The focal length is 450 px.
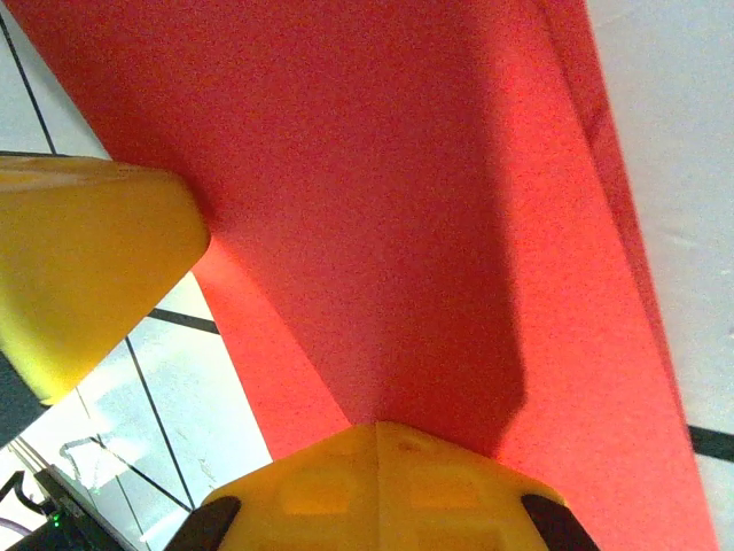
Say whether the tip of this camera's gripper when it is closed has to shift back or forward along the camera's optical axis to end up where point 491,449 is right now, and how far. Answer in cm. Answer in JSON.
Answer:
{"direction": "back", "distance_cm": 1.9}

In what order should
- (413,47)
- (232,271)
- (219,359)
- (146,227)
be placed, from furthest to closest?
(219,359)
(232,271)
(146,227)
(413,47)

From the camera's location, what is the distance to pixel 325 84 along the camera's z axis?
0.063 meters

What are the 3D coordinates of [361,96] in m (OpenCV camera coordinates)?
(-0.001, -0.025, 0.061)

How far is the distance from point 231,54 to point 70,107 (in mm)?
82

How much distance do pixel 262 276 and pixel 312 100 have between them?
3.9 cm

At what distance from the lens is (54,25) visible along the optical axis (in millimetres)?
111

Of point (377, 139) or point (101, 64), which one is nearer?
point (377, 139)

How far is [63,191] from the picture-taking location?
6.8 cm

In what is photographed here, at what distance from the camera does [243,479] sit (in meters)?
0.069

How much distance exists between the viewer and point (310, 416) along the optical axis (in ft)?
0.341

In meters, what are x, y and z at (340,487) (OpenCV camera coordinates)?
(-0.004, 0.031, 0.067)

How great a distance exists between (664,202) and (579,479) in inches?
1.60

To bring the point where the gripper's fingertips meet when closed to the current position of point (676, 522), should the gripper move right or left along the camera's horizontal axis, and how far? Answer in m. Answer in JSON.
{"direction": "right", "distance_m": 0.038}

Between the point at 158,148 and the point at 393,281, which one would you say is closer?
the point at 393,281

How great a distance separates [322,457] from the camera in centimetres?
7.5

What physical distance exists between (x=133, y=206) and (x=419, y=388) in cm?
5.8

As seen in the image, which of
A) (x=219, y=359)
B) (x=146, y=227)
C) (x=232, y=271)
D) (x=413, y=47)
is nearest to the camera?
(x=413, y=47)

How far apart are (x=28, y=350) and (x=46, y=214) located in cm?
2.0

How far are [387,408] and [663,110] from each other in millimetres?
63

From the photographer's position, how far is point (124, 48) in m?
0.093

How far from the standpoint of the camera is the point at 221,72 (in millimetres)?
75

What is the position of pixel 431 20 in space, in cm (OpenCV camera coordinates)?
(0.7, -3.0, 5.2)

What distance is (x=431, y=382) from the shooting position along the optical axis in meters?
0.075

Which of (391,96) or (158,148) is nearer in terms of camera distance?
(391,96)

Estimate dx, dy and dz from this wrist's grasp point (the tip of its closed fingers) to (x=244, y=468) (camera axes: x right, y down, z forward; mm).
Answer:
(-41, 25, 50)

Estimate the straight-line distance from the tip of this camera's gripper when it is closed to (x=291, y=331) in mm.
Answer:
30
